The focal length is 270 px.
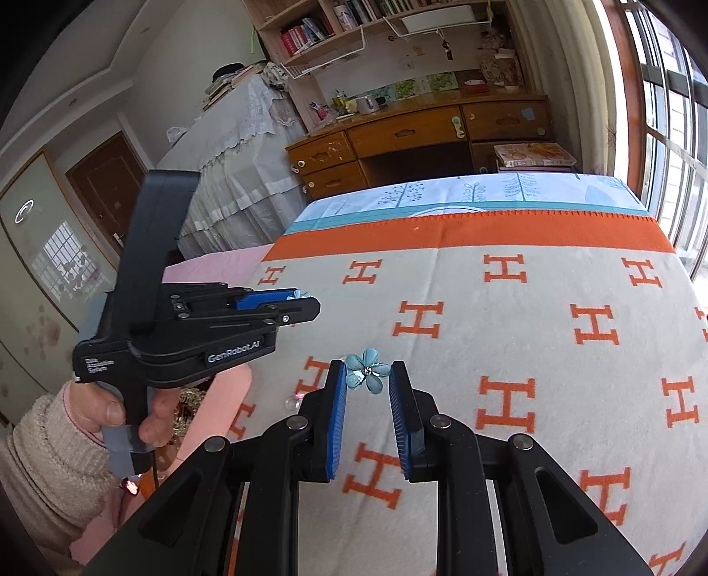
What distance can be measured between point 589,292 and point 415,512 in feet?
0.812

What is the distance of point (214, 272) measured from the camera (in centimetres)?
88.2

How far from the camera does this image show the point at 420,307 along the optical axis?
0.891ft

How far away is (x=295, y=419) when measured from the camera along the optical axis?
0.262 feet

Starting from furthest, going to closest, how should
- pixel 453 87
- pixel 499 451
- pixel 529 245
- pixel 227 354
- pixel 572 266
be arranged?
1. pixel 453 87
2. pixel 529 245
3. pixel 572 266
4. pixel 227 354
5. pixel 499 451

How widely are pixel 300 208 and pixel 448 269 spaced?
52.17 inches

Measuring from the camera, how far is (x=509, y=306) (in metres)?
0.230

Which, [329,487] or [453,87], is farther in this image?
[453,87]

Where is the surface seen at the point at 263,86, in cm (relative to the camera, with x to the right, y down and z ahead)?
(-55.2, -116.9, 102.3)

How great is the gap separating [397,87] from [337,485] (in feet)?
5.644

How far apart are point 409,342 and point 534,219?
0.771ft

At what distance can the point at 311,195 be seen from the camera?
134.0 cm

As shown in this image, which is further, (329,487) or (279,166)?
(279,166)

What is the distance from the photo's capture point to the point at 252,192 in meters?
1.313

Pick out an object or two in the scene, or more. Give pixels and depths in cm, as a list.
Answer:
- wooden desk (421, 132): 90.9 cm

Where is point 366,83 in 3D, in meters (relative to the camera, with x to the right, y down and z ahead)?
(-0.001, -1.297, 1.196)

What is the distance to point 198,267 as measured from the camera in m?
1.008

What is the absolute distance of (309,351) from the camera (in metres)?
0.287
